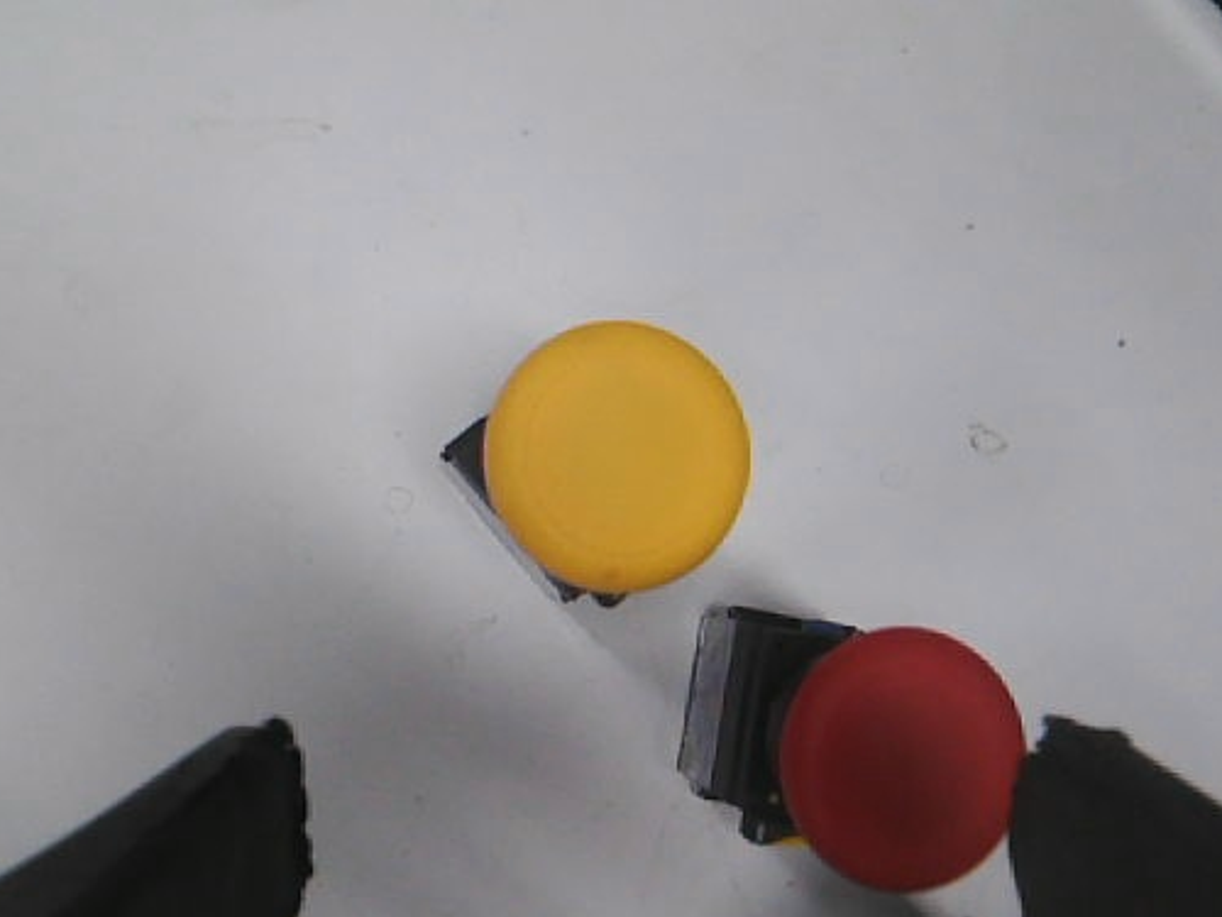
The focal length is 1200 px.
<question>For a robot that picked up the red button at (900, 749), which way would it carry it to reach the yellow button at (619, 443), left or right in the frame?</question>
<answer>left</answer>
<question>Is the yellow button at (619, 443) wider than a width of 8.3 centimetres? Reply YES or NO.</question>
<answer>NO</answer>
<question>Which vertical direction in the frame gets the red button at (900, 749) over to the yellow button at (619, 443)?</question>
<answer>up</answer>
